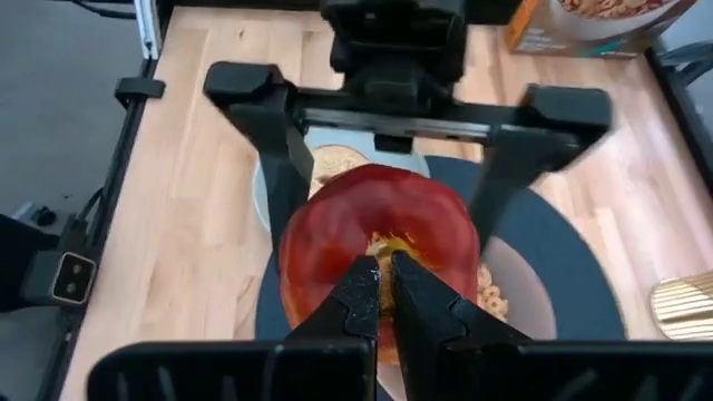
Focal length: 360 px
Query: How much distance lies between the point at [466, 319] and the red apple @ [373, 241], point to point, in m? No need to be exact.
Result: Just about 0.05 metres.
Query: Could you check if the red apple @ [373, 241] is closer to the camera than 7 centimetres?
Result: No.
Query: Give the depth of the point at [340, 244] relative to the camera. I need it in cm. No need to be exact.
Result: That's 11 centimetres.
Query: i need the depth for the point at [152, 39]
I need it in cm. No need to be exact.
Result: Close to 49 centimetres.
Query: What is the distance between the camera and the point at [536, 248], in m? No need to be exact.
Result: Depth: 0.41 metres.
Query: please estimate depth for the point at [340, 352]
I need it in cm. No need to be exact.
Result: The camera is 3 centimetres from the point at [340, 352].
